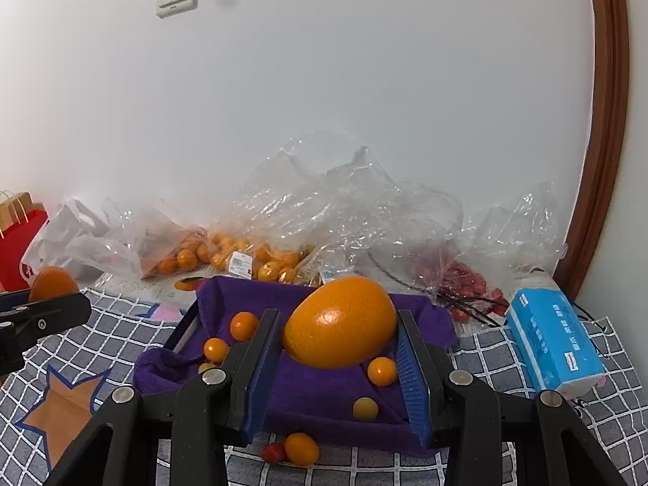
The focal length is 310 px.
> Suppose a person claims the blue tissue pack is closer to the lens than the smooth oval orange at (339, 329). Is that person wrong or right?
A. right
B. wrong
B. wrong
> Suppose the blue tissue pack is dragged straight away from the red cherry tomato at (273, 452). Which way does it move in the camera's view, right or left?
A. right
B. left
A. right
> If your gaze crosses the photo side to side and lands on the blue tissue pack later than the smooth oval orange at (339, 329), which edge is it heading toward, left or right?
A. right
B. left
A. right
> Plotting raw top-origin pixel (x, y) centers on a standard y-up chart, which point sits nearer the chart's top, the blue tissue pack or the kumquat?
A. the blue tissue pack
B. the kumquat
B. the kumquat
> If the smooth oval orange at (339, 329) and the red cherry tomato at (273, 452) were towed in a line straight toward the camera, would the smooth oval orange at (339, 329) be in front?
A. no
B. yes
B. yes
